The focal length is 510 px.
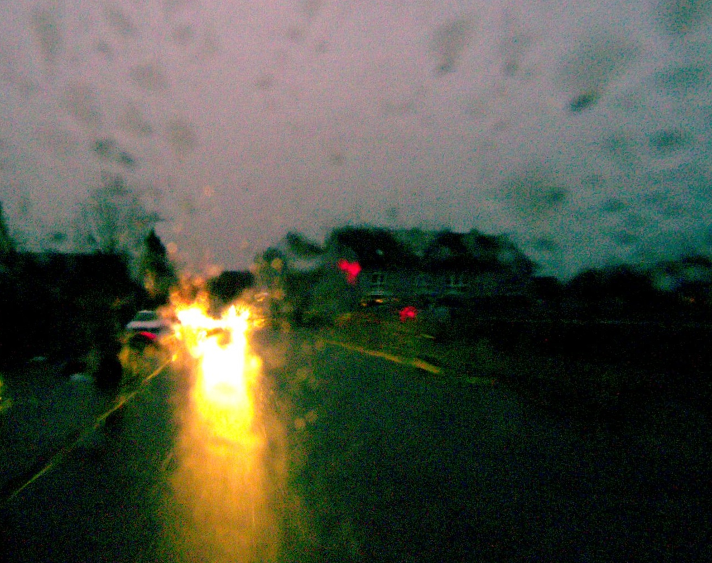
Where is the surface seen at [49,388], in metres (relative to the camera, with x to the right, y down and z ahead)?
(-6.50, 2.27, 9.64)

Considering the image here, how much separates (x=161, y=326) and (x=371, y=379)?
459 inches

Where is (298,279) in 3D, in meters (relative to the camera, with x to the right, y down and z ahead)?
(-5.89, -0.20, 51.34)

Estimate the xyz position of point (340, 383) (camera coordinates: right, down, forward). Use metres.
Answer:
(-0.37, 2.25, 11.33)

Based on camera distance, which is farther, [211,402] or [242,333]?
[242,333]

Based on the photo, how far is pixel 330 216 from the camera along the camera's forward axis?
70.2ft

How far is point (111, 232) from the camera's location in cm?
1209

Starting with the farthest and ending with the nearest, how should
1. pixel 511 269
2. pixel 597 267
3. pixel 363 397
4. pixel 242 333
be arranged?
pixel 597 267 > pixel 511 269 > pixel 242 333 > pixel 363 397

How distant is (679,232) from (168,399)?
2359 centimetres

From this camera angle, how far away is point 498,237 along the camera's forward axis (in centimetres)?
7174

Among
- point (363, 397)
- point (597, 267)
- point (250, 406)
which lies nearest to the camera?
point (250, 406)

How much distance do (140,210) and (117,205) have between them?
0.59 m

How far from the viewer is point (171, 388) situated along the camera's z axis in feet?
34.3

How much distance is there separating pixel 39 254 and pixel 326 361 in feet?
160

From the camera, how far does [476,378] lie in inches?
433

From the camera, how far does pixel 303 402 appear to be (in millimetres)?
9213

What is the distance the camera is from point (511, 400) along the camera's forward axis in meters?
9.10

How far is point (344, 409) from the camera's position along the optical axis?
28.1ft

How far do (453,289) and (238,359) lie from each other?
4626cm

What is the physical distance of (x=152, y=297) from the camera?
5301cm

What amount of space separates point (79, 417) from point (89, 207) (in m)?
6.79

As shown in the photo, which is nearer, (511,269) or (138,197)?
(138,197)

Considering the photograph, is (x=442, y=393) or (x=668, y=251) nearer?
(x=442, y=393)
